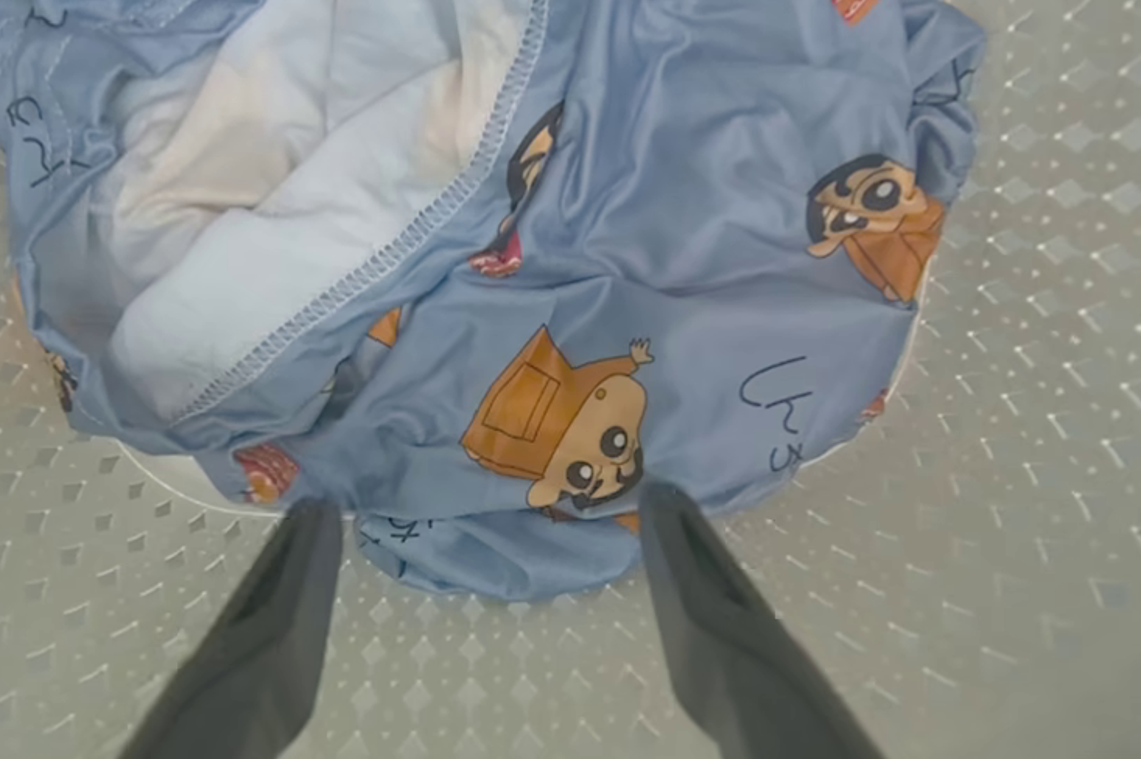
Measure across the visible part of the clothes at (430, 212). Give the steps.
Actual size ≈ 21.9 cm
Edge pixels: (8, 212), (947, 212)
Size in pixels = 947 − 8 = 939 px
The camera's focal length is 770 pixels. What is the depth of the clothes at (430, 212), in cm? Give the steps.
Distance from the camera = focal length × actual size / size in pixels = 770 × 21.9 / 939 = 18.0 cm
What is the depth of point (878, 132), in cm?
17.2
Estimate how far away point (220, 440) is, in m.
0.18
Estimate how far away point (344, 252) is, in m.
0.17
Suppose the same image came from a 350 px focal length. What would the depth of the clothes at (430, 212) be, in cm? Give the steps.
Distance from the camera = focal length × actual size / size in pixels = 350 × 21.9 / 939 = 8.2 cm
